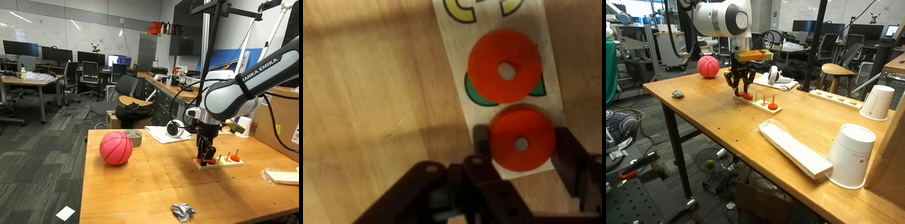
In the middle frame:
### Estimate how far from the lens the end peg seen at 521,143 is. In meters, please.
Approx. 0.159 meters

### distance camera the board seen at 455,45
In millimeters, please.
Approx. 166 millimeters

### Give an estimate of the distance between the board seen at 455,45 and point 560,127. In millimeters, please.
Approx. 73 millimeters

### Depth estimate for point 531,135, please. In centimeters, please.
Approx. 15.9 centimeters

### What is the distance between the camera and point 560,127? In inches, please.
Approx. 6.3 inches

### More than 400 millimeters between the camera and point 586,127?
No

